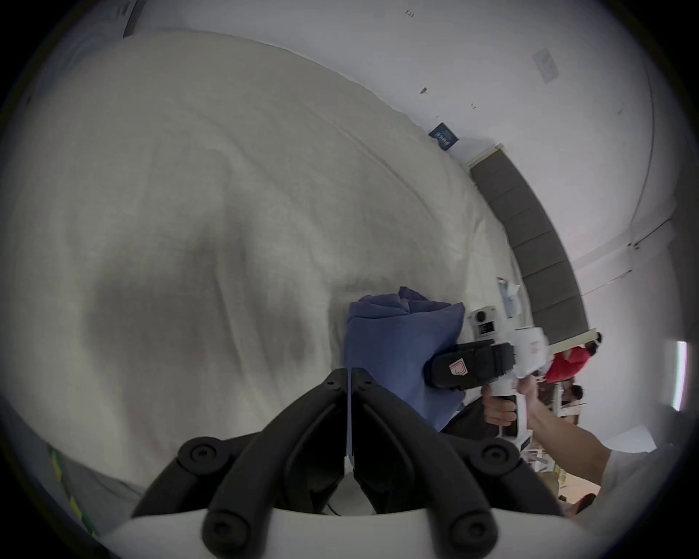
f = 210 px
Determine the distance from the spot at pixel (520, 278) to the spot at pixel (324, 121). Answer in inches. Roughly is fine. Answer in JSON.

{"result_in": 39}

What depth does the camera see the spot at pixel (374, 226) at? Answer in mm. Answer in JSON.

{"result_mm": 241}

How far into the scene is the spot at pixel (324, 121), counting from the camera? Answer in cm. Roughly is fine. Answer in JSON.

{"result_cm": 26}

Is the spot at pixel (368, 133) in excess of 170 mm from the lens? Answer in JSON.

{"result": true}

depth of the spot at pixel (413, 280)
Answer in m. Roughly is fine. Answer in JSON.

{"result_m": 0.25}

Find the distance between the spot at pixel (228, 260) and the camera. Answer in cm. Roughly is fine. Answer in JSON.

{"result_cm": 13}

